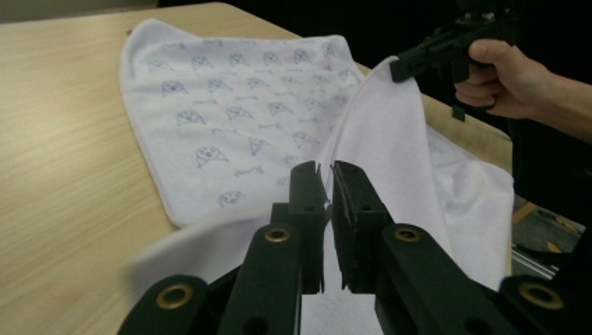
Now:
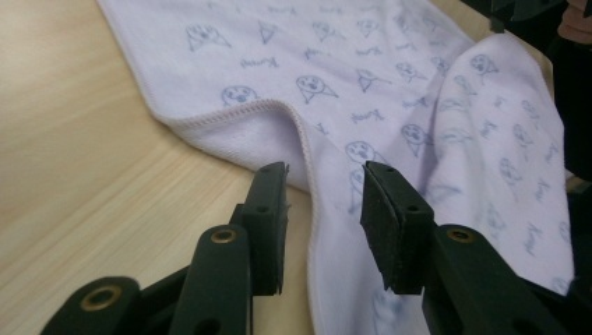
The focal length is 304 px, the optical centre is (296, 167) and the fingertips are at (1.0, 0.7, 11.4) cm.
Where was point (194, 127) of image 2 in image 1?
[199, 227]
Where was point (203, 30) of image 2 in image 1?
[208, 150]
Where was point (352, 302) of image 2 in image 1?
out of view
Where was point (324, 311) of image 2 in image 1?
out of view
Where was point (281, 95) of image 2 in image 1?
[264, 195]
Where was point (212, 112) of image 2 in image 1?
[213, 213]
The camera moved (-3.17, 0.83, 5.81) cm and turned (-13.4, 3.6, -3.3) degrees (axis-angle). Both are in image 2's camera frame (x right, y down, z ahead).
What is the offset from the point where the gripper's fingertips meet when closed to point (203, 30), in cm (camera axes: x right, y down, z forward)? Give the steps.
Same point in image 1: (208, 150)
Lens distortion: small
Corrected for the turn = (208, 150) rotated by (13.4, -3.6, 3.3) degrees = (186, 69)
Shift in y = 69 - 30 = 39 px
Pixels from centre = 69 - 167 = -98 px
Depth = (focal length * move down - pixels from centre * move ahead) / shift = (304 * 0.83 - (-98) * 5.81) / 39 = (252.32 - (-569.38)) / 39 = 821.7 / 39 = 21.1 cm
Right of the camera = (x - centre x) * depth / focal length = (203 - 296) * 21.1 / 304 = -6.5 cm
Down from the camera = (y - centre y) * depth / focal length = (30 - 167) * 21.1 / 304 = -9.5 cm
Offset = (right, down, depth) - fingertips = (-6.5, -9.5, 21.1) - (1.0, 0.7, 11.4) = (-7.5, -10.2, 9.7) cm
Is that point where the fingertips would close? no
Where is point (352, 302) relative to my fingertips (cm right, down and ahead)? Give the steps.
Same point in image 1: out of view, so can't triangulate
Estimated depth ~ 11.6 cm
Right of the camera = (x - centre x) * depth / focal length = (352 - 296) * 11.6 / 304 = 2.1 cm
Down from the camera = (y - centre y) * depth / focal length = (302 - 167) * 11.6 / 304 = 5.2 cm
Offset = (right, down, depth) - fingertips = (2.1, 5.2, 11.6) - (1.0, 0.7, 11.4) = (1.1, 4.5, 0.2) cm
Is that point where the fingertips would close? no
